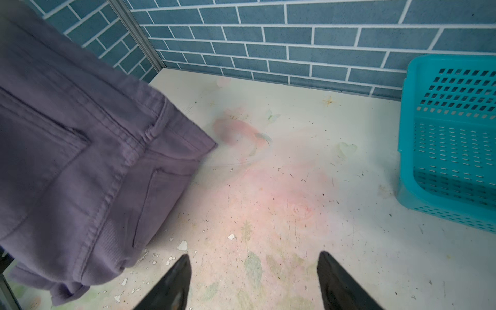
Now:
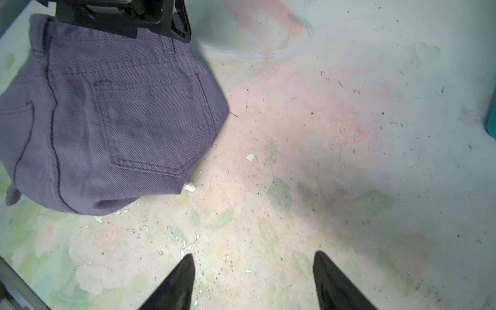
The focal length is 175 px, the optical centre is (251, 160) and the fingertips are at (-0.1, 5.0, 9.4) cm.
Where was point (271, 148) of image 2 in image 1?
[246, 228]
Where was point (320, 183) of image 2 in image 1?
[283, 254]
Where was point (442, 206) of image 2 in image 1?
[378, 267]
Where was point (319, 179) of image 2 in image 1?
[282, 251]
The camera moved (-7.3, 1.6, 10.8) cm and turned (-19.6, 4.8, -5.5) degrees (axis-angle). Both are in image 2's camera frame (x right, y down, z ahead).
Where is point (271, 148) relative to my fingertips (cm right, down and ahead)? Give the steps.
Same point in image 1: (246, 228)
Lens distortion: small
Without the rotation = (246, 228) rotated by (19.6, -4.8, 5.5) degrees = (229, 164)
Disparity in x = 229 - 271 = -42 px
Pixels from centre = 229 - 251 = -22 px
Depth = (focal length * move right - pixels from centre * move ahead) / disparity = (175 * (-7.3) - (-22) * 10.8) / (-42) = (-1277.5 - (-237.6)) / (-42) = -1039.9 / (-42) = 24.8 cm
Right of the camera: about 2.9 cm
Down from the camera: about -1.5 cm
Offset = (right, down, depth) - fingertips = (2.9, -1.5, 24.8) - (-0.1, 5.0, 9.4) = (3.0, -6.5, 15.4) cm
Would the fingertips close on that exact spot? no
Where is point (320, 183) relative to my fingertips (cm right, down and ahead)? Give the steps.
Same point in image 1: (283, 254)
Lens distortion: small
Without the rotation = (283, 254) rotated by (19.6, -4.8, 5.5) degrees = (260, 188)
Disparity in x = 260 - 320 = -60 px
Pixels from centre = 260 - 251 = 9 px
Depth = (focal length * move right - pixels from centre * move ahead) / disparity = (175 * (-7.3) - 9 * 10.8) / (-60) = (-1277.5 - 97.2) / (-60) = -1374.7 / (-60) = 22.9 cm
Right of the camera: about 9.2 cm
Down from the camera: about 2.9 cm
Offset = (right, down, depth) - fingertips = (9.2, 2.9, 22.9) - (-0.1, 5.0, 9.4) = (9.3, -2.1, 13.5) cm
Would the fingertips close on that exact spot? no
